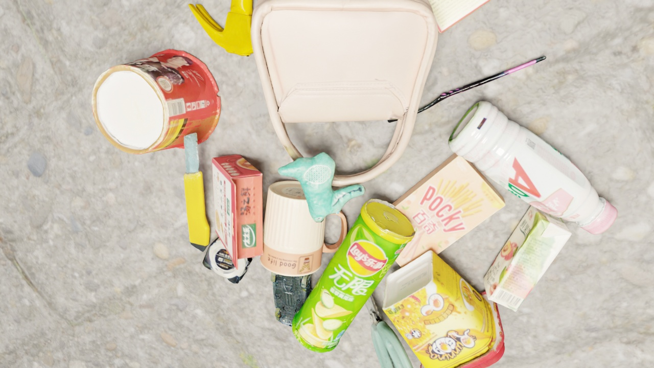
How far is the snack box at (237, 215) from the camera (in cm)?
61.7
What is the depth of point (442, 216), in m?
0.585
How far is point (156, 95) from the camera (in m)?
0.559
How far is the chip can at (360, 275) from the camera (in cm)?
60.6
